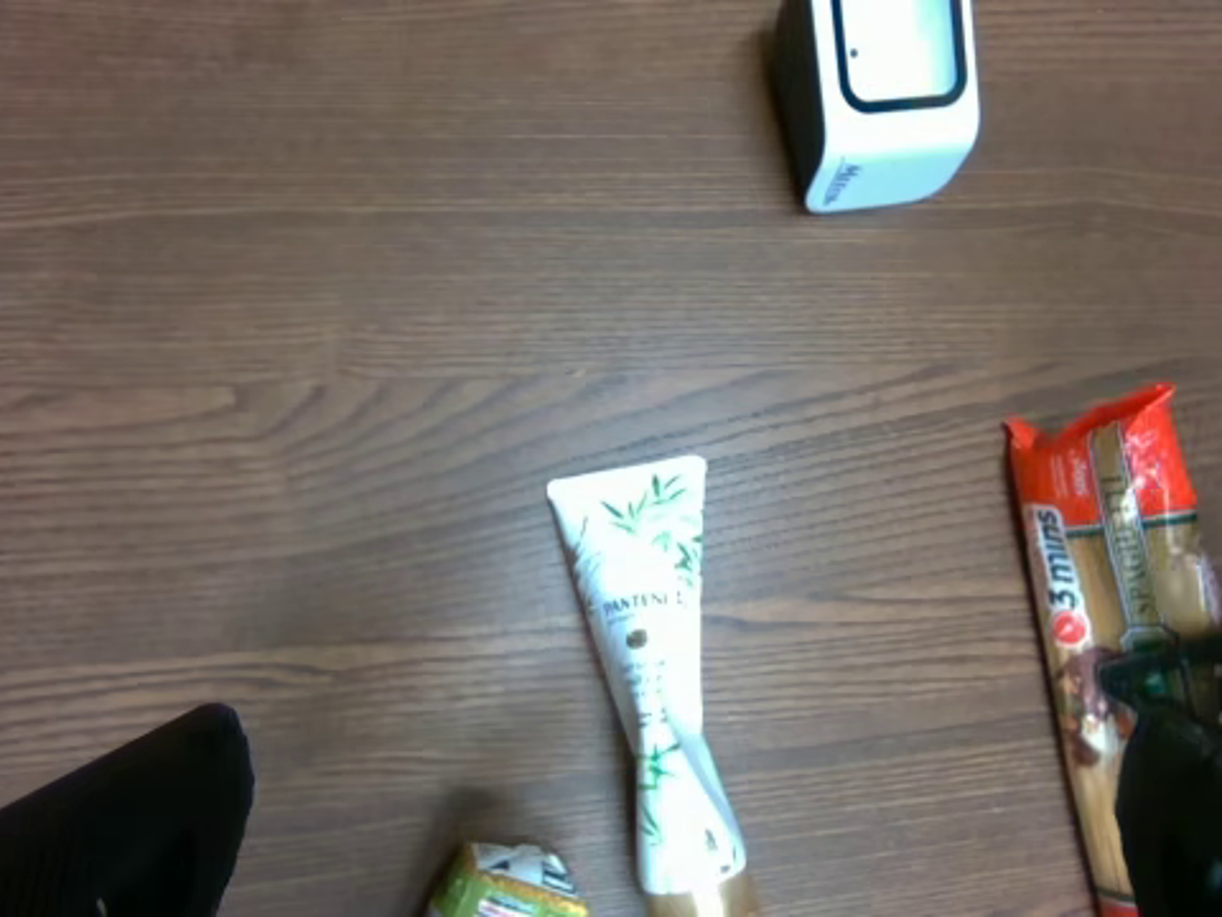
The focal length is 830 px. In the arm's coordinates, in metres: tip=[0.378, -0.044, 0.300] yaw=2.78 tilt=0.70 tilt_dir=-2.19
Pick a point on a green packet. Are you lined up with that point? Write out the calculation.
Green packet: pixel (505, 880)
Going straight down, the gripper lands at: (529, 671)
Error right in the image ≈ -0.008 m
Error up in the image ≈ -0.081 m
Image right, in the arm's axes = (cos(yaw), sin(yaw)) = (cos(2.78), sin(2.78)) = (-0.935, 0.354)
Image up, in the arm's axes = (-sin(yaw), cos(yaw)) = (-0.354, -0.935)
Move = error right × image right + error up × image up = -0.008 × (-0.935, 0.354) + (-0.081) × (-0.354, -0.935) = (0.036, 0.073) m
Target = tip + move = (0.378, -0.044) + (0.036, 0.073) = (0.414, 0.029) m
Length of the move = √(0.036² + 0.073²) = 0.081 m
Lined up (within 0.02 m)? 0.081 ≥ 0.02, so no
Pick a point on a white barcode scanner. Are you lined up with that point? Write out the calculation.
White barcode scanner: pixel (874, 64)
Going straight down, the gripper lands at: (529, 671)
Error right in the image ≈ 0.154 m
Error up in the image ≈ 0.297 m
Image right, in the arm's axes = (cos(yaw), sin(yaw)) = (cos(2.78), sin(2.78)) = (-0.935, 0.354)
Image up, in the arm's axes = (-sin(yaw), cos(yaw)) = (-0.354, -0.935)
Move = error right × image right + error up × image up = 0.154 × (-0.935, 0.354) + 0.297 × (-0.354, -0.935) = (-0.249, -0.223) m
Target = tip + move = (0.378, -0.044) + (-0.249, -0.223) = (0.129, -0.267) m
Length of the move = √((-0.249)² + (-0.223)²) = 0.334 m
Lined up (within 0.02 m)? 0.334 ≥ 0.02, so no
